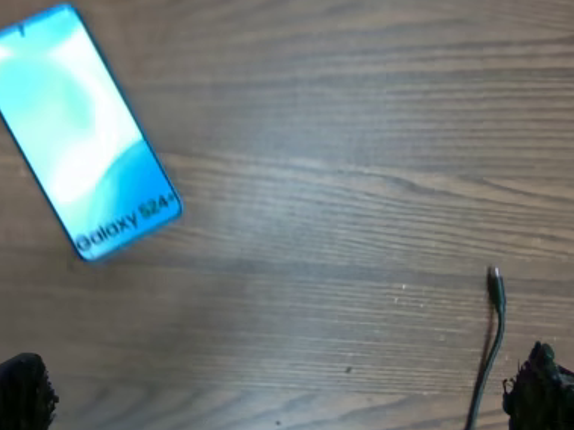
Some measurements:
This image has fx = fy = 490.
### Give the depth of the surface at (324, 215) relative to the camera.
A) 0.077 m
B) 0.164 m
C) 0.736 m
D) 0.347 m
D

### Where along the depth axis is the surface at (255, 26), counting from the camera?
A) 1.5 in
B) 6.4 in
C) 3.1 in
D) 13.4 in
D

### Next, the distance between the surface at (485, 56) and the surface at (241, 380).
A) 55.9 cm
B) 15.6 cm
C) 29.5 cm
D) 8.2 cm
C

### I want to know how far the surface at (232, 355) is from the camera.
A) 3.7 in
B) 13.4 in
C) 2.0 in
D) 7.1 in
B

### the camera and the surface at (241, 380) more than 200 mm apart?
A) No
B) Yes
B

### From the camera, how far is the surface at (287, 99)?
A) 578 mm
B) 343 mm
B

